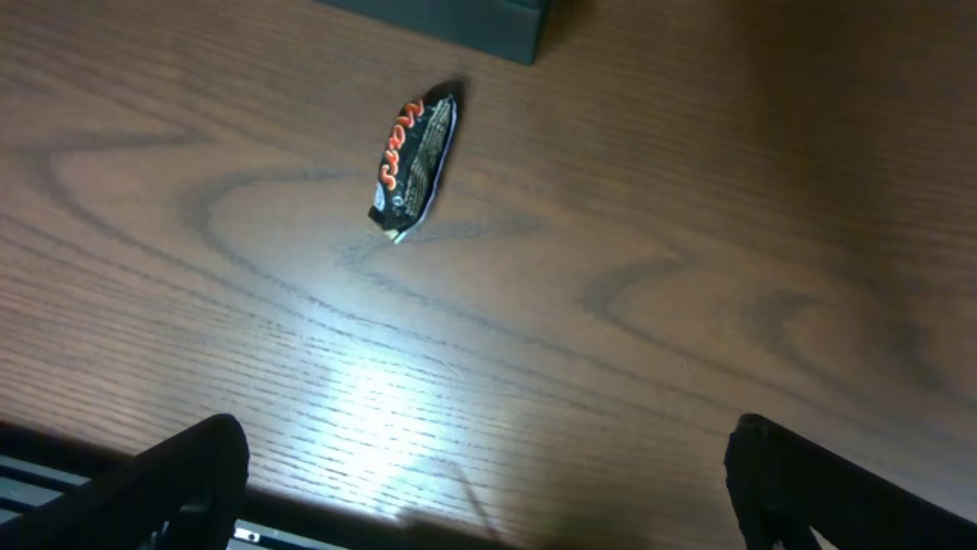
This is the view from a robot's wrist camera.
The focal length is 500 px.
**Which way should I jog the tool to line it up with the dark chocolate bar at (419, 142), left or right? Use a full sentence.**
To bring the tool in line with the dark chocolate bar at (419, 142), nudge it left.

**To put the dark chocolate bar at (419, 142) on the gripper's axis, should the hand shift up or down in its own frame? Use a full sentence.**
To aim directly at the dark chocolate bar at (419, 142), the end effector must shift, in its own frame, up.

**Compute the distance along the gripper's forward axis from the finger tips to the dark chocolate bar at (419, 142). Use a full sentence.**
For the fingertips to be even with the dark chocolate bar at (419, 142), the arm must advance 18.0 centimetres.

